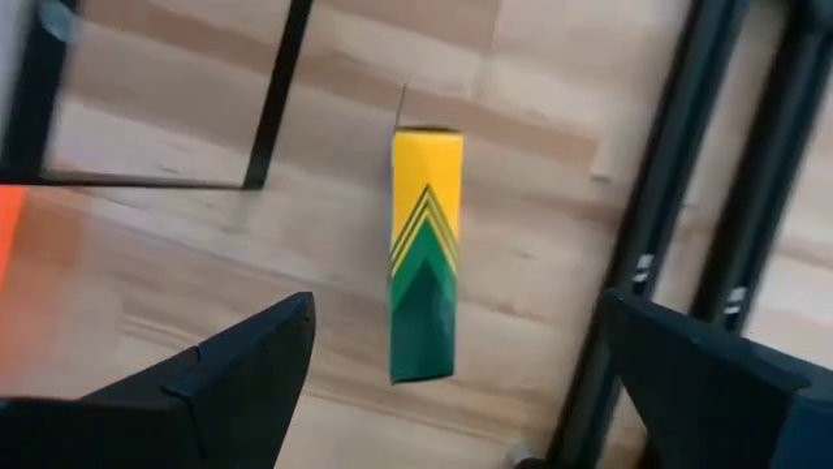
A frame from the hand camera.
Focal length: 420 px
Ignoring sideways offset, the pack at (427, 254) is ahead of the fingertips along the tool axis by 6 cm.
